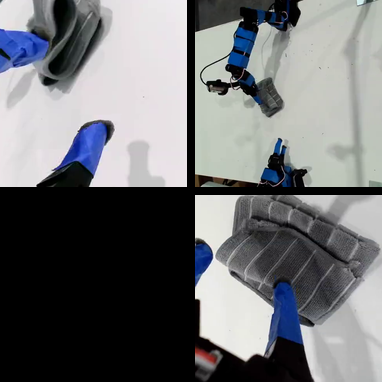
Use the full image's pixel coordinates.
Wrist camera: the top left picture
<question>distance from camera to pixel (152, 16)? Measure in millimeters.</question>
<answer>201 mm</answer>
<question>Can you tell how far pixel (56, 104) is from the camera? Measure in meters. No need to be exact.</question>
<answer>0.26 m</answer>
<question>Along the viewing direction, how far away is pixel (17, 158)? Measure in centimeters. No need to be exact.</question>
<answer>27 cm</answer>
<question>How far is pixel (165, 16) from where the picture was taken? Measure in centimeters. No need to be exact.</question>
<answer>19 cm</answer>
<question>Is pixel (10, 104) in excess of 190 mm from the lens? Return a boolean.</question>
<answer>True</answer>
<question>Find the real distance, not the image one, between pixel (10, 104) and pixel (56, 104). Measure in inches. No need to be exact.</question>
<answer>4 in</answer>
